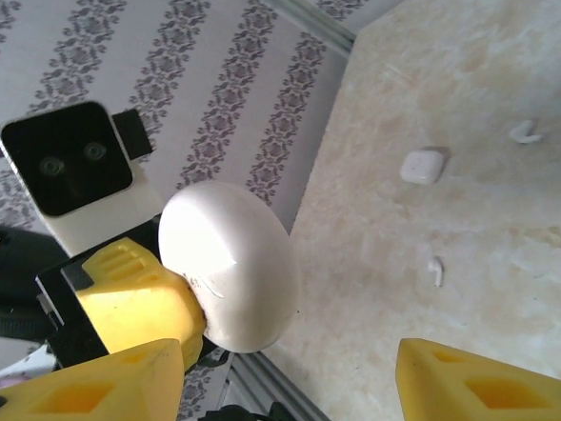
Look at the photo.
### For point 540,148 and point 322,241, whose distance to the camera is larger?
point 322,241

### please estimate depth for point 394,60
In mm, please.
656 mm

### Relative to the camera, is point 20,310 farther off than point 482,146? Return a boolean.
false

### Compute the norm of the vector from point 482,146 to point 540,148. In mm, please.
68 mm

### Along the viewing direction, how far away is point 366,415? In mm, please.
435 mm

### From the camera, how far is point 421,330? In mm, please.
410 mm

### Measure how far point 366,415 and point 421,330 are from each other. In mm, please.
125 mm

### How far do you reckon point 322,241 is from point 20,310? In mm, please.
492 mm

